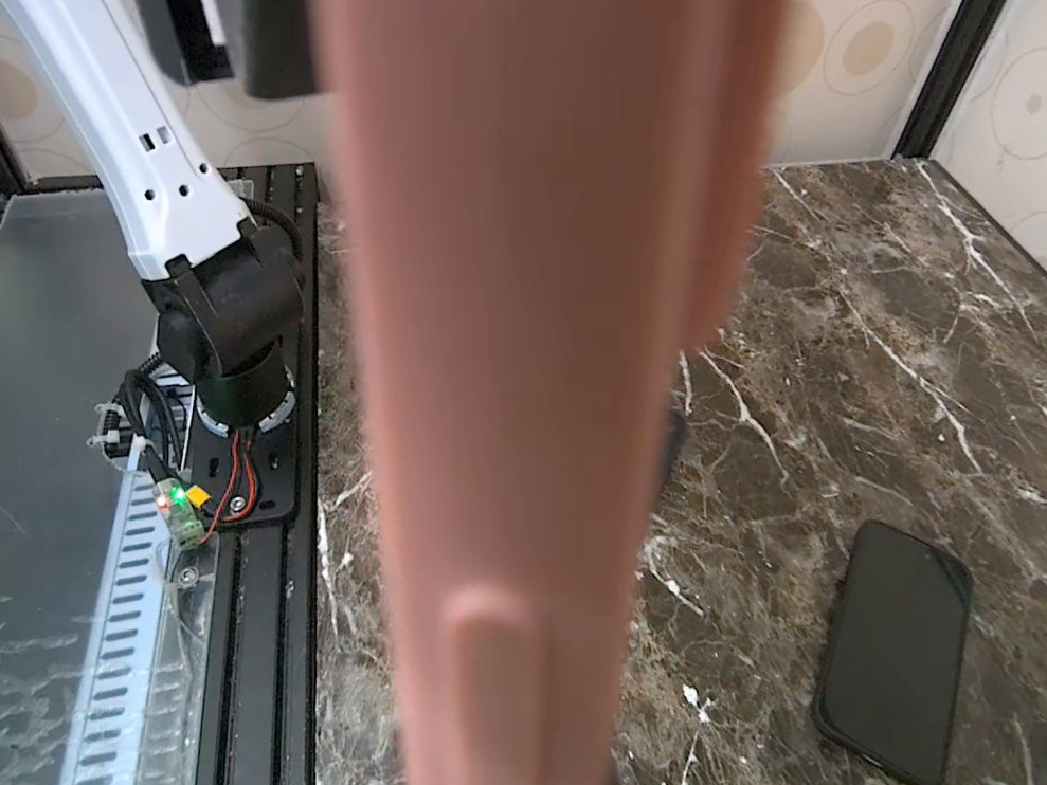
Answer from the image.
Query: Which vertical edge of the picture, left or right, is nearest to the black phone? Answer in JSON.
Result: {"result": "right"}
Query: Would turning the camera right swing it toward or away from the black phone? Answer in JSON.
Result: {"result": "toward"}
